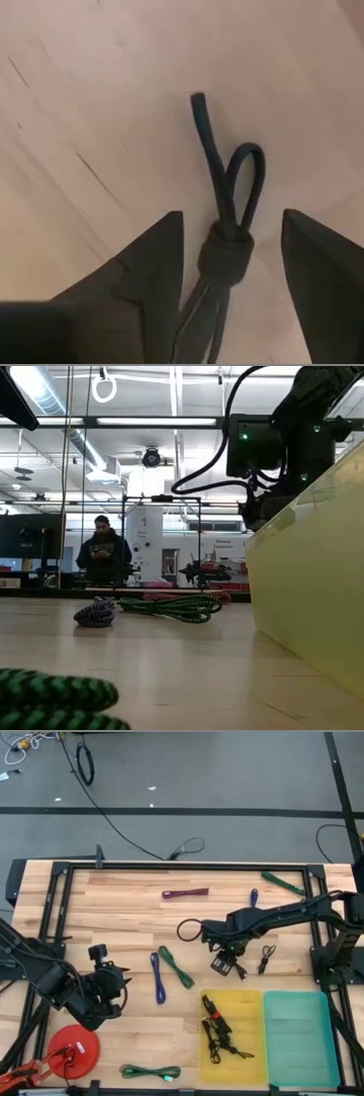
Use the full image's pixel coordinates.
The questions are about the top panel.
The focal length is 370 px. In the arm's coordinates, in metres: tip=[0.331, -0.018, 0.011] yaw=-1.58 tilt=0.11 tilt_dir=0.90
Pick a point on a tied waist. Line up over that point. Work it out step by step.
Tied waist: at (226, 256)
Spot straight below the gripper: (235, 201)
Offset right in the picture ≈ -0.003 m
Offset up in the picture ≈ -0.020 m
Picture right, in the arm's axes = (cos(yaw), sin(yaw)) = (cos(-1.58), sin(-1.58)) = (-0.009, -1.000)
Picture up, in the arm's axes = (-sin(yaw), cos(yaw)) = (1.000, -0.009)
Move = offset right × picture right + offset up × picture up = -0.003 × (-0.009, -1.000) + (-0.020) × (1.000, -0.009) = (-0.020, 0.003) m
Target = tip + move = (0.331, -0.018) + (-0.020, 0.003) = (0.311, -0.015) m
Length of the move = √((-0.020)² + 0.003²) = 0.02022 m
Lined up to begin with (within 0.02 m)? 0.02022 ≥ 0.02, so no
